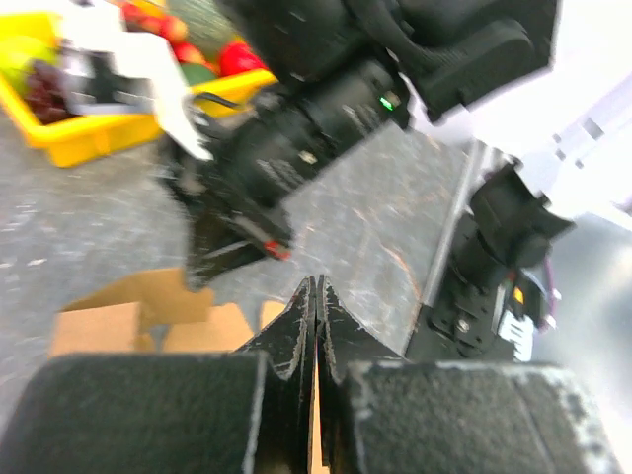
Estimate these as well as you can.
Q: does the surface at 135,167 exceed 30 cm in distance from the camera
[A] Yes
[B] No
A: A
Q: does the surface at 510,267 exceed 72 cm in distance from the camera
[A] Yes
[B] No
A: B
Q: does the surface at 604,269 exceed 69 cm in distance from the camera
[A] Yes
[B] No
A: B
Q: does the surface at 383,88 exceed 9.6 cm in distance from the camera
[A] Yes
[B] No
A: A
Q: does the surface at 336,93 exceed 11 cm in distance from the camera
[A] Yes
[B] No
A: A
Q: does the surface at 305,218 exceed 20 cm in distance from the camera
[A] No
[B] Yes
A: B
